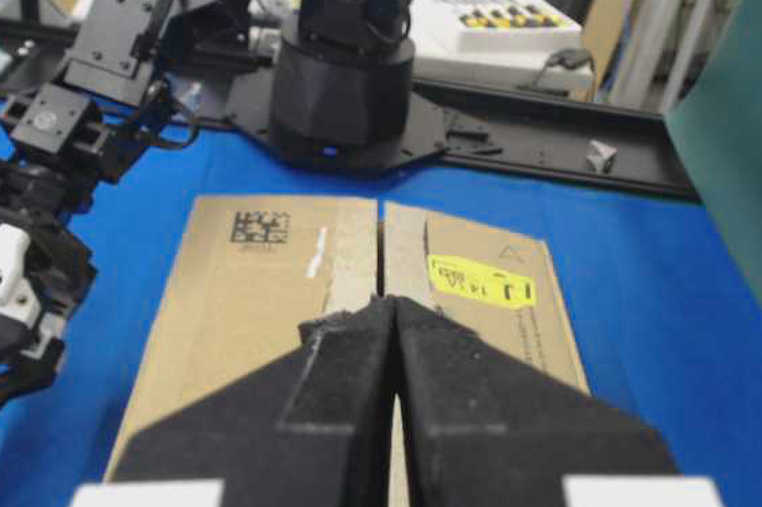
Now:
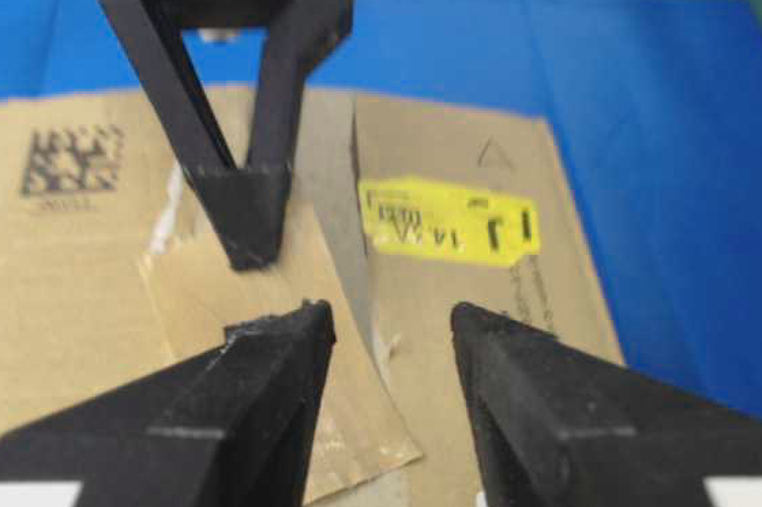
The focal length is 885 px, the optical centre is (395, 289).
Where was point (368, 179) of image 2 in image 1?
[434, 254]
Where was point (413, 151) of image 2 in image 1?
[461, 245]
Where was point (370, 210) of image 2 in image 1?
[434, 269]
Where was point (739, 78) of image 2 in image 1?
[695, 257]
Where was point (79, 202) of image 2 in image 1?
[265, 247]
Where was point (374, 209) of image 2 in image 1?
[436, 269]
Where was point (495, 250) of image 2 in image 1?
[507, 299]
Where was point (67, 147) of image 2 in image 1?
[256, 220]
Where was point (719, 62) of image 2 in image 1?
[681, 246]
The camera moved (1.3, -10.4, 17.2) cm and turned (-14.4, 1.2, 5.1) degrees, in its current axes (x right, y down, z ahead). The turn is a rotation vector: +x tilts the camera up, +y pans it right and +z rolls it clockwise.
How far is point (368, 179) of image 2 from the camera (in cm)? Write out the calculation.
Match in image 1: (434, 254)
Lens distortion: small
With the camera's turn undone = (434, 254) rotated by (14.4, -1.2, -5.1) degrees = (403, 22)
Shift in y = 22 − 179 = -157 px
Pixels from centre = 22 − 289 = -267 px
Depth = (focal length × move down − pixels from centre × move ahead) ÷ shift = (885 × (-10.4) − (-267) × 17.2) ÷ (-157) = (-9204 − (-4592.4)) ÷ (-157) = -4611.6 ÷ (-157) = 29.4 cm
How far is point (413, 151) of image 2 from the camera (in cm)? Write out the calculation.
Match in image 1: (461, 245)
Lens distortion: small
With the camera's turn undone = (461, 245) rotated by (14.4, -1.2, -5.1) degrees = (430, 10)
Shift in y = 10 − 151 = -141 px
Pixels from centre = 10 − 289 = -279 px
Depth = (focal length × move down − pixels from centre × move ahead) ÷ shift = (885 × (-10.4) − (-279) × 17.2) ÷ (-141) = (-9204 − (-4798.8)) ÷ (-141) = -4405.2 ÷ (-141) = 31.2 cm
